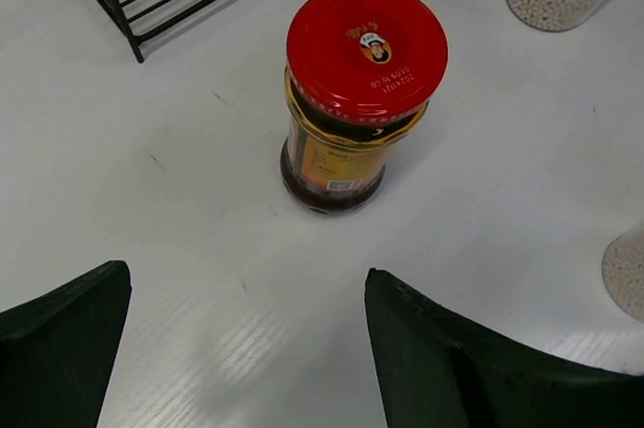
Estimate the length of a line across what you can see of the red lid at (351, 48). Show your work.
Physical size ≈ 6.5 cm
Edges: (288, 33), (444, 72)
Apparent size = √((444 - 288)² + (72 - 33)²) = 161 px
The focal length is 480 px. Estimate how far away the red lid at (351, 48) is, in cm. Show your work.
Distance = focal length · physical size / apparent size = 480 · 6.5 / 161 = 19.4 cm
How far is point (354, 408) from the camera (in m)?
0.276
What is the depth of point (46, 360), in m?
0.095
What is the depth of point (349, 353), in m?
0.286
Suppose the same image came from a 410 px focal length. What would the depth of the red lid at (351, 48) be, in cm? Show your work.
Distance = focal length · physical size / apparent size = 410 · 6.5 / 161 = 16.6 cm
